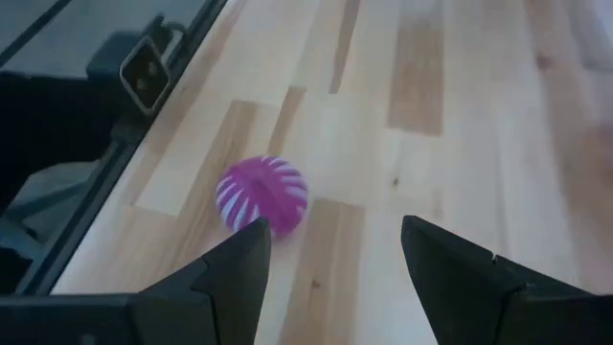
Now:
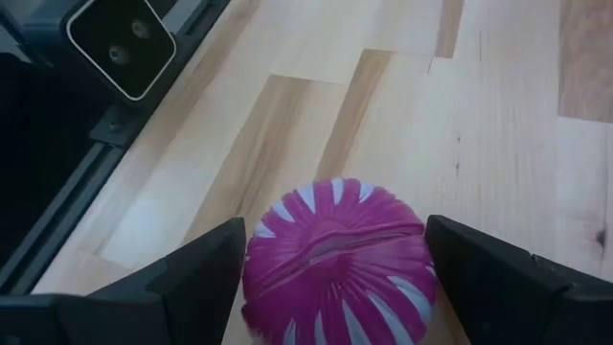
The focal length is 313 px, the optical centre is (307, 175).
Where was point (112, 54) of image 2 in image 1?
[138, 83]
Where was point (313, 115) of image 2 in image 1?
[261, 124]
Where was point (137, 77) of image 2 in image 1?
[149, 97]
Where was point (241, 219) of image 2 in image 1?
on the gripper
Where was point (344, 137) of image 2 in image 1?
[279, 137]
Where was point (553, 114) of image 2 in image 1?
[383, 126]
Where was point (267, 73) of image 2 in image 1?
[231, 98]
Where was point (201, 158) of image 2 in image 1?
[193, 148]
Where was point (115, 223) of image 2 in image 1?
[141, 187]
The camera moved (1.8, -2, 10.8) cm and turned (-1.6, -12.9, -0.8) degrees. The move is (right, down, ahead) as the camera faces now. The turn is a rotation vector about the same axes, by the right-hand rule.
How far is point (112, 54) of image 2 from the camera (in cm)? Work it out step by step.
Same point in image 1: (138, 83)
Lens distortion: small
With the camera's turn undone = (138, 83) rotated by (1.6, 12.9, 0.8) degrees = (221, 80)
Shift in x = 221 - 112 = 109 px
Pixels from centre = 221 - 307 = -86 px
Depth = (focal length × move right - pixels from centre × move ahead) / shift = (313 × 1.8 - (-86) × 10.8) / 109 = (563.4 - (-928.8)) / 109 = 1492.2 / 109 = 13.7 cm
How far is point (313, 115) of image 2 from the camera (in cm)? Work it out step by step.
Same point in image 1: (261, 124)
Lens distortion: small
With the camera's turn undone = (261, 124) rotated by (1.6, 12.9, 0.8) degrees = (333, 115)
Shift in x = 333 - 313 = 20 px
Pixels from centre = 333 - 307 = 26 px
Depth = (focal length × move right - pixels from centre × move ahead) / shift = (313 × 1.8 - 26 × 10.8) / 20 = (563.4 - 280.8) / 20 = 282.6 / 20 = 14.1 cm
